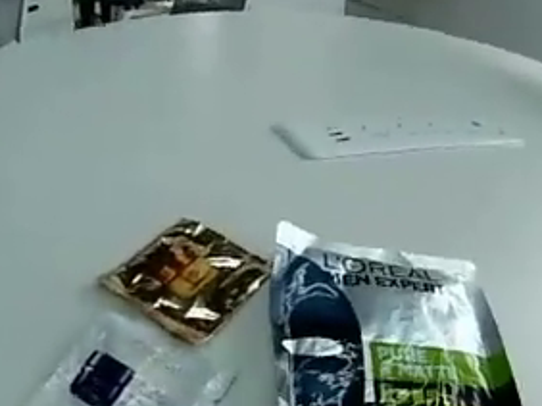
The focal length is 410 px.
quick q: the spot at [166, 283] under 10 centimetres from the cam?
no

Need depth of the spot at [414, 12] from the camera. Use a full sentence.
The depth of the spot at [414, 12] is 278.4 centimetres.

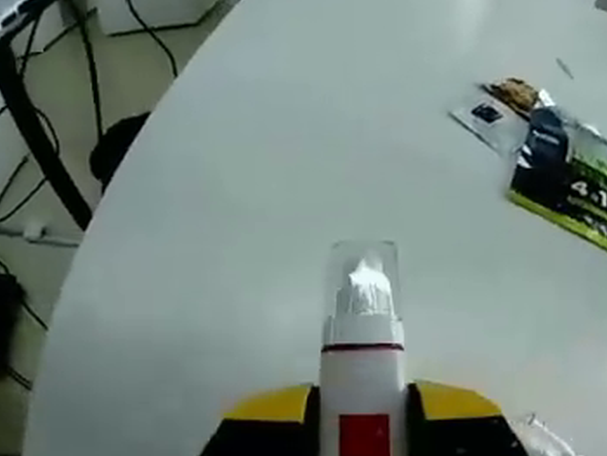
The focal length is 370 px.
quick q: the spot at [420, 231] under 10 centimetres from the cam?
no

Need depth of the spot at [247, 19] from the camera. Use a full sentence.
The depth of the spot at [247, 19] is 41.5 centimetres.

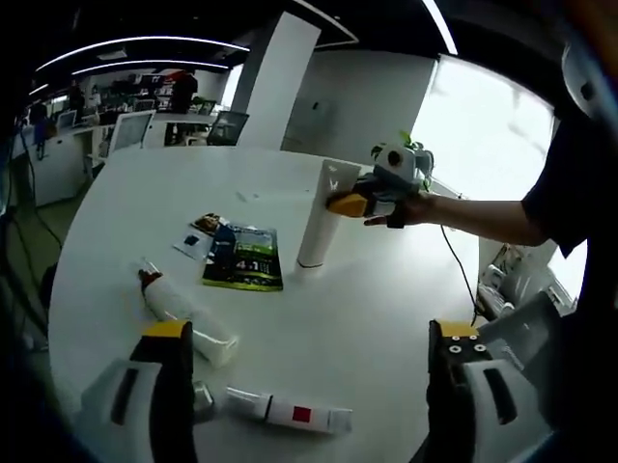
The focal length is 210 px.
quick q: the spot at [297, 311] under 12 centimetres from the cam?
no

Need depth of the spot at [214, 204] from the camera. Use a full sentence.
The depth of the spot at [214, 204] is 42.1 centimetres.

